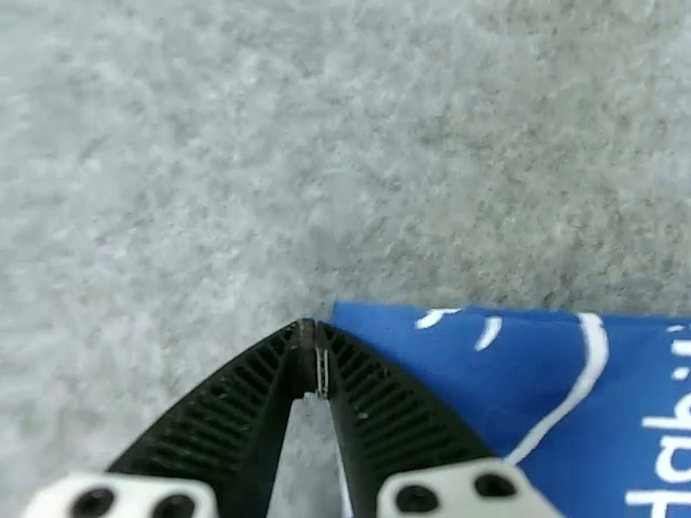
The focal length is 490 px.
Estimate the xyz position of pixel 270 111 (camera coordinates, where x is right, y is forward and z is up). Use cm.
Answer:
(-1.5, 12.0, 3.5)

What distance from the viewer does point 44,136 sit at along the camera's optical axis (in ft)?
0.384

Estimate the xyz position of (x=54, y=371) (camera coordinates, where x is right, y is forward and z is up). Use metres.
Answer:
(-0.070, 0.124, -0.030)

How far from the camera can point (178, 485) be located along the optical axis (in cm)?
7.5

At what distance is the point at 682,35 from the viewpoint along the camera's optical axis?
0.126m

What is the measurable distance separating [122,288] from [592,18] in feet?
0.446

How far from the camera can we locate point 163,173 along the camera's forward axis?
4.73 inches

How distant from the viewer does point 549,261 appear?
0.427ft

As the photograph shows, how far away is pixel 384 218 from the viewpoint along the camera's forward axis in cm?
12.6

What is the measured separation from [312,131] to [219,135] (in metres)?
0.023

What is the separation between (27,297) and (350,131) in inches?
3.53

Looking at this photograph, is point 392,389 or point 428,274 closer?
point 392,389

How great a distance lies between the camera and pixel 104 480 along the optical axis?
7.5 cm

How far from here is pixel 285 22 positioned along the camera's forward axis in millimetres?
118

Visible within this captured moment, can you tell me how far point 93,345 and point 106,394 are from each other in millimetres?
13

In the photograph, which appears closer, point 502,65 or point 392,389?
point 392,389

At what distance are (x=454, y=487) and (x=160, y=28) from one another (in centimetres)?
11.4

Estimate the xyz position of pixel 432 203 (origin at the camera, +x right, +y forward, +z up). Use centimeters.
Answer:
(2.6, 12.6, 1.3)

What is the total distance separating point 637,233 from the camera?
131mm

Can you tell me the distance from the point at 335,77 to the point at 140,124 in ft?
0.158

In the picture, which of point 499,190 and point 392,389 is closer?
point 392,389
